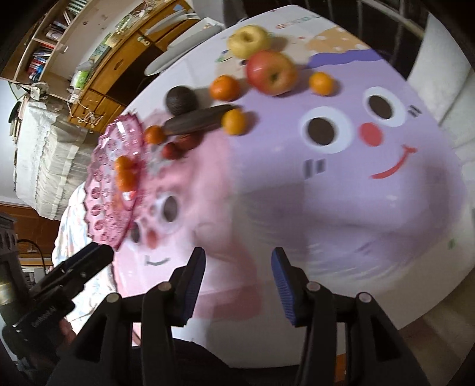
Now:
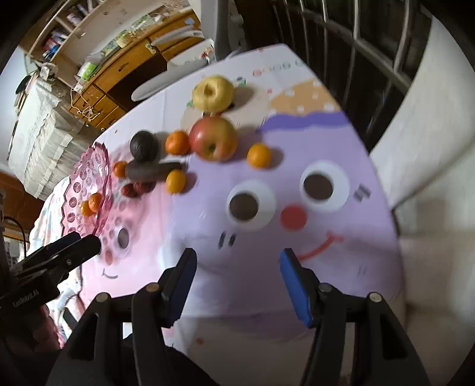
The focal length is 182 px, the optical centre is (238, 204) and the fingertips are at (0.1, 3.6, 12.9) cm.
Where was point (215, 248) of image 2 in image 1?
[302, 180]
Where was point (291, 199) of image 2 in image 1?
[364, 119]
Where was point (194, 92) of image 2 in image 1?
[231, 40]
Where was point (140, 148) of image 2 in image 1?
[180, 99]
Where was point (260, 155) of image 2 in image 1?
[324, 82]
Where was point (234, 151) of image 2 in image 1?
[297, 81]
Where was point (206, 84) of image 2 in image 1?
[242, 32]
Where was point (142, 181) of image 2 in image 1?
[192, 130]
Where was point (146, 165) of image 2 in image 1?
[193, 113]
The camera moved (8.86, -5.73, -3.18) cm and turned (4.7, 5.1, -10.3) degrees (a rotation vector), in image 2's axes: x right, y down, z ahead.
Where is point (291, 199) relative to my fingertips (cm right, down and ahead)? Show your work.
Match in image 1: (364, 119)
Lens distortion: too large to triangulate
Estimated depth ≈ 22.0 cm
Right of the camera ≈ 6.6 cm
Down from the camera ≈ -0.7 cm
Offset = (right, down, depth) − fingertips = (6.6, -0.7, 22.0) − (0.1, 3.6, 12.9) = (6.5, -4.3, 9.1) cm
If I closed now, would that point be between the fingertips? no
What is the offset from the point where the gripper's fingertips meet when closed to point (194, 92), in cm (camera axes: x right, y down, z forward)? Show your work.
Match in image 1: (231, 40)
Lens distortion: too large to triangulate
Estimated depth ≈ 25.3 cm
Right of the camera ≈ -7.4 cm
Down from the camera ≈ -18.5 cm
Offset = (right, down, depth) − fingertips = (-7.4, -18.5, 25.3) − (0.1, 3.6, 12.9) = (-7.5, -22.1, 12.4) cm
If I closed now, would that point be between the fingertips? no
